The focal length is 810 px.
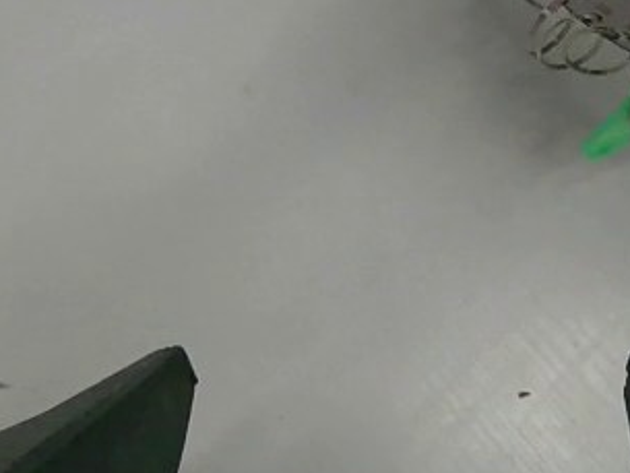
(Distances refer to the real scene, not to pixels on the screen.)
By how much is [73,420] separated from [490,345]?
0.595 feet

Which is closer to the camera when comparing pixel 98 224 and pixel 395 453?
pixel 395 453

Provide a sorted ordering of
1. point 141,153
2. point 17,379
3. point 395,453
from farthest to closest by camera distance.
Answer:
point 141,153
point 17,379
point 395,453

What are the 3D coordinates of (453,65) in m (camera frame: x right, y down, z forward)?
(0.051, -0.063, 0.299)

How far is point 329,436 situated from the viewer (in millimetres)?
264

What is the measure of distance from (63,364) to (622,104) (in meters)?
0.216

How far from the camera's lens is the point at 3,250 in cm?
29.4

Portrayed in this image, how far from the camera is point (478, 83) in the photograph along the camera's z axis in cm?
29.6

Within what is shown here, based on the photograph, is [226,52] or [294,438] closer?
[294,438]

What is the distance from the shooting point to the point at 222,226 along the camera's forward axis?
11.38 inches

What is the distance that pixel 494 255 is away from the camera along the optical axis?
27.6 cm

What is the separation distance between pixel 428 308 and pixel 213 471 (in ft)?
0.290

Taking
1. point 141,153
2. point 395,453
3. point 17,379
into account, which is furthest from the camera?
point 141,153

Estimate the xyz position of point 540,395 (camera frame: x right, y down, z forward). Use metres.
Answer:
(0.075, 0.053, 0.260)

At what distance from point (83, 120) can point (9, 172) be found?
0.032m

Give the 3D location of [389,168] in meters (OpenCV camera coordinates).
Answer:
(0.027, -0.024, 0.289)

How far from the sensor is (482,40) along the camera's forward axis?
0.301 metres

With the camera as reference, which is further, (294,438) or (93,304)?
(93,304)

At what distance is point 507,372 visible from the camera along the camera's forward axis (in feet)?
0.865

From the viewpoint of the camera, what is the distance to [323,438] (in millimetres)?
264

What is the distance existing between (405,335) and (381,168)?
0.061 meters

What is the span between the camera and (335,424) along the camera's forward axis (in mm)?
265

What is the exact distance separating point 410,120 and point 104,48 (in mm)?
117
